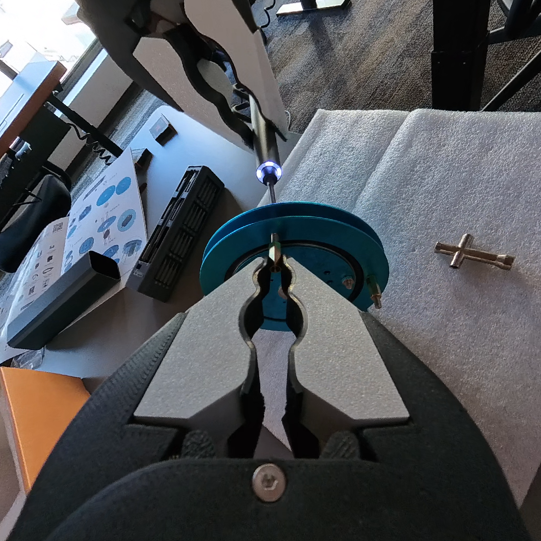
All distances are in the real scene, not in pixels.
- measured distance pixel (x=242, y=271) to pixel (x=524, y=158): 23 cm.
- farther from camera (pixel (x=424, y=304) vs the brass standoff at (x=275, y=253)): Pixel (x=424, y=304).
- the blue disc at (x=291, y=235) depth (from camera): 15 cm.
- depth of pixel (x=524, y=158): 20 cm.
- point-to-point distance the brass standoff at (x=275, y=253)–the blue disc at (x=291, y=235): 2 cm.
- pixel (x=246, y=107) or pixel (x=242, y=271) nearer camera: Pixel (x=242, y=271).
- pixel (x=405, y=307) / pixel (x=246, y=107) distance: 161 cm.
